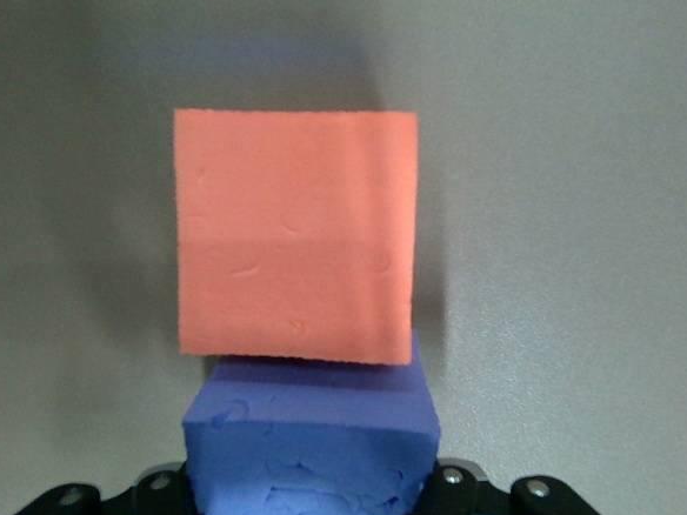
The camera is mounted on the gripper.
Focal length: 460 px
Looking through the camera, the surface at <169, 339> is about 7.1 inches away.
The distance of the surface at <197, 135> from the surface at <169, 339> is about 3.9 inches.
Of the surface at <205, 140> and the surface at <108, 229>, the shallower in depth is the surface at <205, 140>.
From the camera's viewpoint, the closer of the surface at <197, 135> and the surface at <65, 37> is the surface at <197, 135>.
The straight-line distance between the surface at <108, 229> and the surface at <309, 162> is 4.2 inches.
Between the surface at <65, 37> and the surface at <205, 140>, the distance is 4.1 inches.
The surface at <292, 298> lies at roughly 4.5 inches from the camera.
